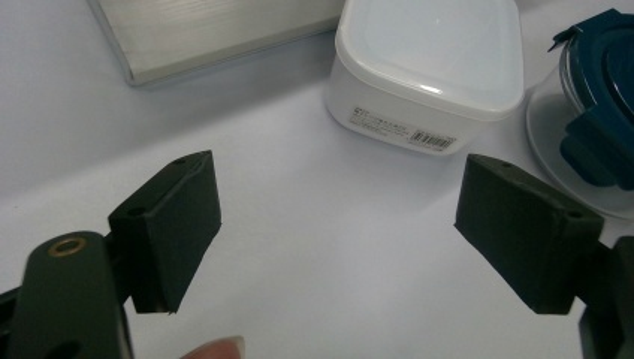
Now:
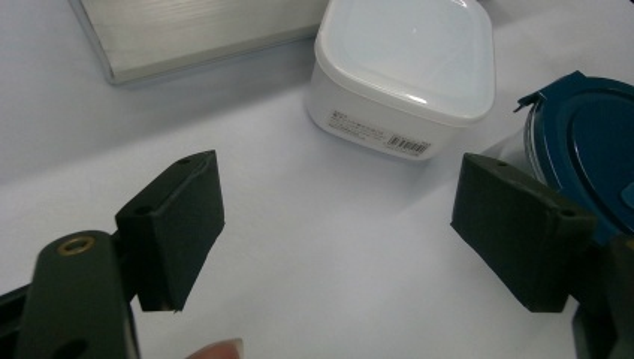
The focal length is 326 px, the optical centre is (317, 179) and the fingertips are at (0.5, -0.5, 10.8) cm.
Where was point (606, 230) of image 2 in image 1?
out of view
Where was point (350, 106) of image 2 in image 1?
[372, 102]
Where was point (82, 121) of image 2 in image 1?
[104, 124]
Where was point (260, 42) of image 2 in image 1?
[278, 38]
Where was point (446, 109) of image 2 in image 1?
[472, 103]
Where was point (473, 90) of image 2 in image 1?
[500, 82]
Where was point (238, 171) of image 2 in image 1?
[258, 170]
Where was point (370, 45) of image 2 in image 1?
[392, 38]
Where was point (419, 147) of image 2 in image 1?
[443, 142]
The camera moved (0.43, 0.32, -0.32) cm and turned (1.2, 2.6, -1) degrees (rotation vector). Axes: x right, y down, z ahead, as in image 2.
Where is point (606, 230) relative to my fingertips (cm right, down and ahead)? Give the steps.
In image 1: out of view, so can't triangulate
Estimated depth: about 16.2 cm
Right of the camera: about 14.6 cm
Down from the camera: about 2.6 cm
Offset = (right, down, depth) - fingertips = (14.6, 2.6, 16.2) - (0.5, -0.5, 10.8) = (14.1, 3.1, 5.4) cm
Between the fingers? no
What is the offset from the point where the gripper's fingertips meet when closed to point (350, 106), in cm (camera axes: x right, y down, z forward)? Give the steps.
In image 1: (372, 102)
Lens distortion: small
Without the rotation = (372, 102) rotated by (-1.2, -2.6, 1) degrees = (358, 110)
Shift in x = 358 - 350 = 8 px, too small to triangulate
Estimated depth: about 19.5 cm
Right of the camera = (x - centre x) * depth / focal length = (350 - 317) * 19.5 / 326 = 2.0 cm
Down from the camera = (y - centre y) * depth / focal length = (106 - 179) * 19.5 / 326 = -4.4 cm
Offset = (right, down, depth) - fingertips = (2.0, -4.4, 19.5) - (0.5, -0.5, 10.8) = (1.5, -3.9, 8.7) cm
Between the fingers? no
